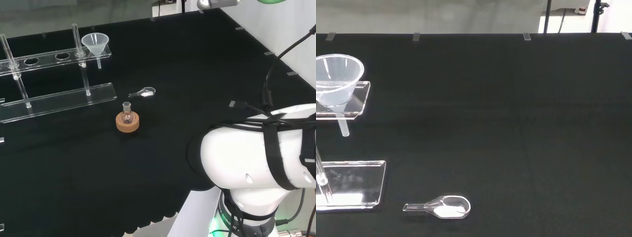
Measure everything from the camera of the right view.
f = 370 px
camera-to-shelf seen at <355, 104> distance (inches)	19.6
the surface at <617, 231> distance from viewpoint (inches)	22.7
measured depth of the surface at <583, 86> (inches)	34.4
range to the surface at <332, 63> (inches)	20.1
distance from the surface at <447, 114> to the shelf seen at <355, 104> (inches)	11.8
farther from viewpoint the surface at <614, 33> vs the surface at <598, 211>	surface at <614, 33>
estimated 3D distance, the surface at <614, 33> to the surface at <598, 211> (inches)	25.7
